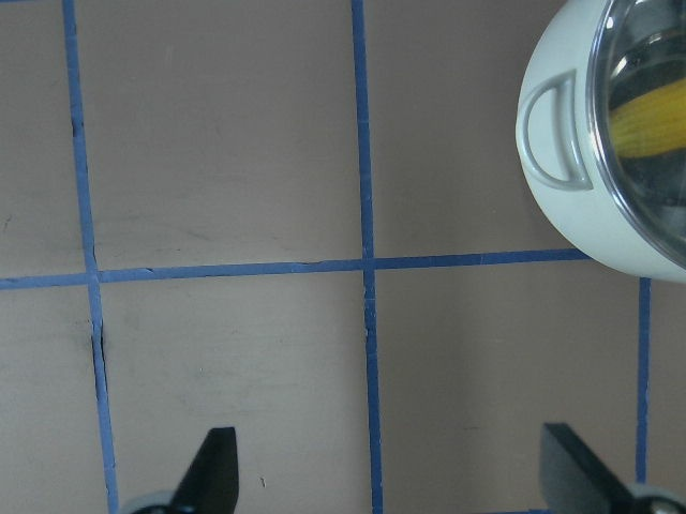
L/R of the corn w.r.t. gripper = right
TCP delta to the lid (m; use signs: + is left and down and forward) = [-0.198, -0.169, +0.214]
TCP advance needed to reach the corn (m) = 0.190
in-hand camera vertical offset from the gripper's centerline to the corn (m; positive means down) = -0.129
